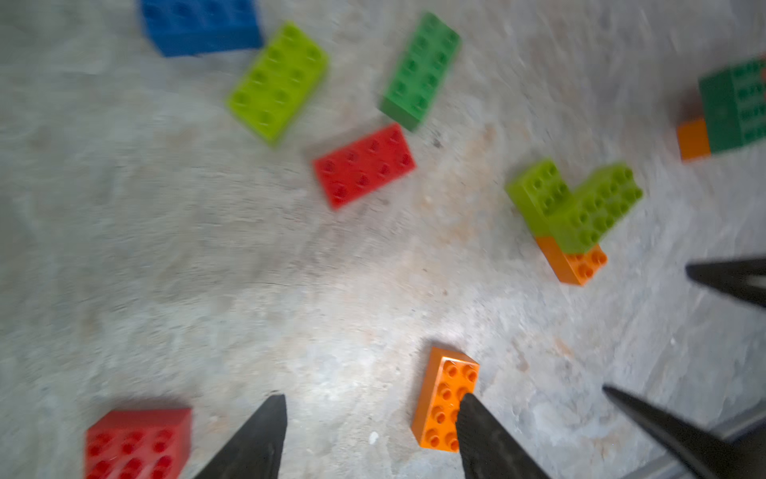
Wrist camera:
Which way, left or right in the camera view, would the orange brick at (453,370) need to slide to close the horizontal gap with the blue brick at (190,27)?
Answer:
left
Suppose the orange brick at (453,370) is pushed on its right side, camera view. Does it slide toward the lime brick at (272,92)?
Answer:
yes
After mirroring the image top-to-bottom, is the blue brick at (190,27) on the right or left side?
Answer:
left
